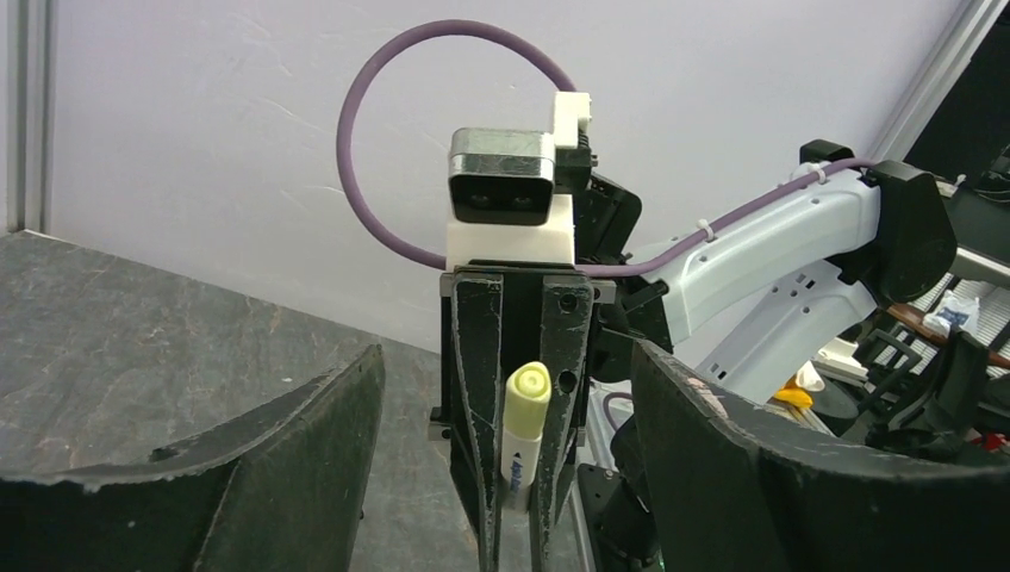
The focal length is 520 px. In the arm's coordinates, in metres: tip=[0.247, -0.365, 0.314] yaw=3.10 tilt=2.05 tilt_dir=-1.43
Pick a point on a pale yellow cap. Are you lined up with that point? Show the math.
Pale yellow cap: at (528, 386)
Spot straight below the gripper: below the picture
Error right in the picture ~ 0.007 m
Error up in the picture ~ -0.011 m (as if seen from straight overhead; perspective puts the point's pixel above the landing spot)
Picture right, in the arm's axes = (cos(yaw), sin(yaw)) = (cos(3.10), sin(3.10)) = (-0.999, 0.042)
Picture up, in the arm's axes = (-sin(yaw), cos(yaw)) = (-0.042, -0.999)
Move = error right * picture right + error up * picture up = 0.007 * (-0.999, 0.042) + (-0.011) * (-0.042, -0.999) = (-0.007, 0.011) m
Goal = tip + move = (0.247, -0.365) + (-0.007, 0.011) = (0.240, -0.354) m
Distance to move = sqrt((-0.007)**2 + 0.011**2) = 0.013 m
Lined up (within 0.02 m)? 0.013 < 0.02, so yes
